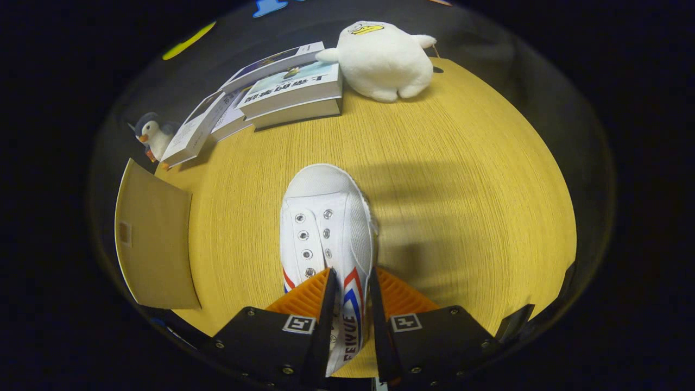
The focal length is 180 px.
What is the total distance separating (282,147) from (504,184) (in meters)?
0.329

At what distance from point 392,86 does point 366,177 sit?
17.8cm

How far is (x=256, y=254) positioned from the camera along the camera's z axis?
0.204 meters

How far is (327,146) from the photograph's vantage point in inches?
9.17

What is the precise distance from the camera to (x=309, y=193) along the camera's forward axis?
0.161 meters

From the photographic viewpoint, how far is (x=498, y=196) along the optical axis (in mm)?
173

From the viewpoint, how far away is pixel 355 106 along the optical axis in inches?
9.84

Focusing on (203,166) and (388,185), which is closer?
(388,185)

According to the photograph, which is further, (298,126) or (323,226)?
(298,126)

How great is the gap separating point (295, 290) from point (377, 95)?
1.006 ft

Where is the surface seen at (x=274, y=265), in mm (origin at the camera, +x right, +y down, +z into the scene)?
(-98, 90, 195)

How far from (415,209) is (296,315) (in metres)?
0.163

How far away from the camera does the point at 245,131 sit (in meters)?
0.282

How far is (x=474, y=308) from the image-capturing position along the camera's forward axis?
0.138 metres

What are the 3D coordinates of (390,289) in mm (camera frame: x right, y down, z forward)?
(26, 68, 107)

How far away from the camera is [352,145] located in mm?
227

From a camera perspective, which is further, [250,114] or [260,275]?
[250,114]

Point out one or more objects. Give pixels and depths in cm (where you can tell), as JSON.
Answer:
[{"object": "white round plush duck", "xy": [383, 60]}, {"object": "yellow wood-grain tabletop", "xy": [461, 190], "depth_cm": 18.4}, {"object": "flat brown cardboard panel", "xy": [155, 241]}]
